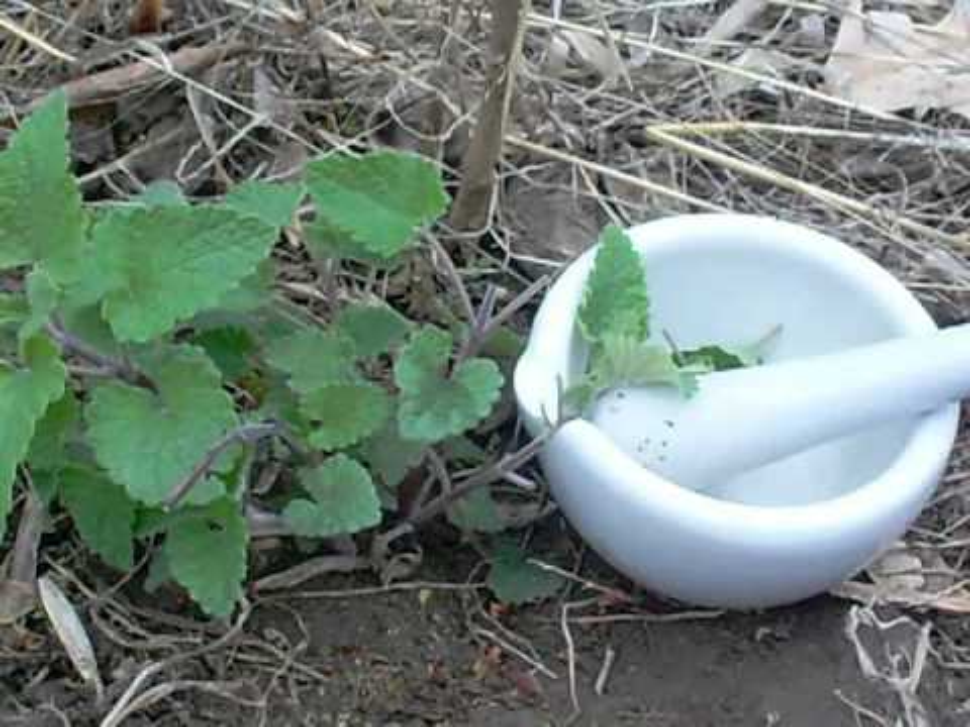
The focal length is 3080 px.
**Question:** Estimate the camera's range to the ceramic mortar bowl. A rough figure will do. Don't use digits.
**Answer:** eighty-eight centimetres

**Question:** How far is the green foliage near (376, 198) from me, looking through this camera? A rough figure will do. Don't use digits.
**Answer:** eighty-two centimetres

**Question:** Quick one: depth of the dead leaf near (69, 633)? A rough figure will do. Don't use digits.
**Answer:** eighty-two centimetres

**Question:** At what distance from the camera does the spot at (603, 269) appear? A rough figure will do. Don't use digits.
**Answer:** eighty-four centimetres

**Question:** Can you estimate how far the green foliage near (376, 198) is from the dead leaf near (69, 633)? A rough figure will do. Don't use digits.
**Answer:** fourteen centimetres

**Question:** From this vantage point, how far off is the spot at (671, 382)? A rough figure will do. Don't use digits.
**Answer:** eighty-three centimetres

**Question:** Give me the range from the camera to the twig near (479, 479). A rough figure will do. Don't use digits.
**Answer:** eighty-four centimetres

**Question:** depth of the green leaf near (172, 263)
A rough figure will do. Don't use digits.
**Answer:** seventy-eight centimetres

